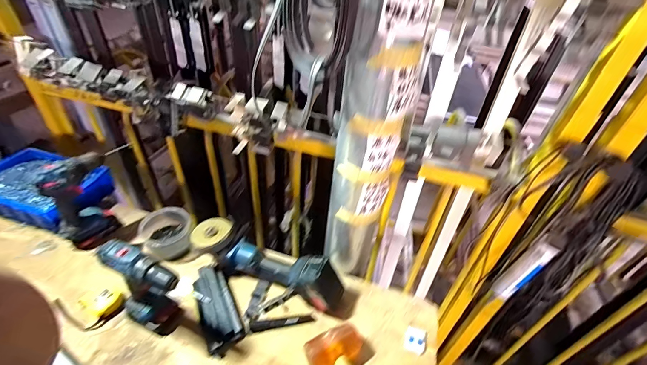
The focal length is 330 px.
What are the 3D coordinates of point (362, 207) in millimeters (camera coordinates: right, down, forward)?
(82, 52, 672)

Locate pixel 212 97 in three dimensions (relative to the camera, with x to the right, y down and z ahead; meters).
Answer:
(-0.289, -0.223, 0.849)

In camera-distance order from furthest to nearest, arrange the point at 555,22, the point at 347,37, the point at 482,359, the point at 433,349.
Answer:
the point at 482,359 > the point at 433,349 > the point at 555,22 > the point at 347,37

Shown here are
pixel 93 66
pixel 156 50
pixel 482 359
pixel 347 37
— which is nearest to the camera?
pixel 347 37

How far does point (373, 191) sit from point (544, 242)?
1.519ft

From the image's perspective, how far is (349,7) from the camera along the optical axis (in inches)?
15.28

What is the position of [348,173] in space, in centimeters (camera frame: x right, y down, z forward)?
(4.9, -1.7, 64.2)

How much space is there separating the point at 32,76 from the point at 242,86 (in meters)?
0.664

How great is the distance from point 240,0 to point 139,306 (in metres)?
0.666

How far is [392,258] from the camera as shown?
115.7 centimetres

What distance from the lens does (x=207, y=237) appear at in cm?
79.5

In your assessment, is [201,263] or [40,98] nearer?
[201,263]

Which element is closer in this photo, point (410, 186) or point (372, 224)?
point (372, 224)

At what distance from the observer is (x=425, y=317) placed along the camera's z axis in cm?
75.7

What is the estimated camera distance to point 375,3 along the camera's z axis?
450 millimetres

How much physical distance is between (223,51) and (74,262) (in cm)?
71.6

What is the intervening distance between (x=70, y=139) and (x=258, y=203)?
2.530 ft

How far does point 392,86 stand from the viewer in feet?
1.645

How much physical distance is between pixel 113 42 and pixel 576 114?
1750 mm

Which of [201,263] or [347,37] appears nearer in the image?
[347,37]

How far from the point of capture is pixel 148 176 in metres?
1.331

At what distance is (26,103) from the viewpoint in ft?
4.556

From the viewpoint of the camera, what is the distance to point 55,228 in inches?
36.04
